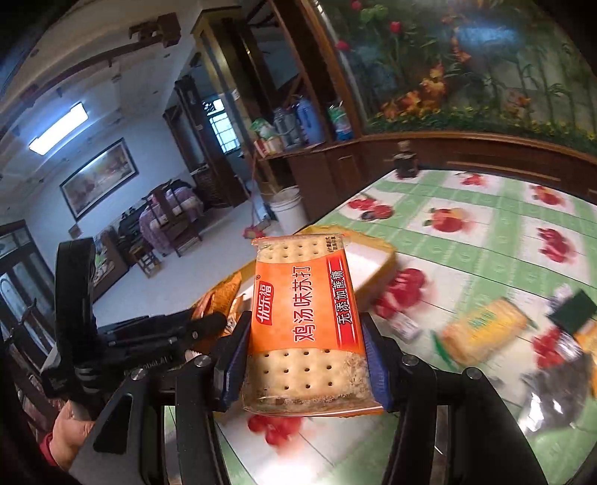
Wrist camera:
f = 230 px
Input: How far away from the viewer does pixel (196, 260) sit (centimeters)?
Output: 252.8 centimeters
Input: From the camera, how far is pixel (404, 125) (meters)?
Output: 1.072 meters
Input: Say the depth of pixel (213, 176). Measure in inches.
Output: 141.1 inches
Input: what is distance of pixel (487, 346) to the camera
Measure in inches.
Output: 5.5 inches
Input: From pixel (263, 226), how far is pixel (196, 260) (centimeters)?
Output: 92.4 centimeters
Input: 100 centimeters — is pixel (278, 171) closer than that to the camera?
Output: No
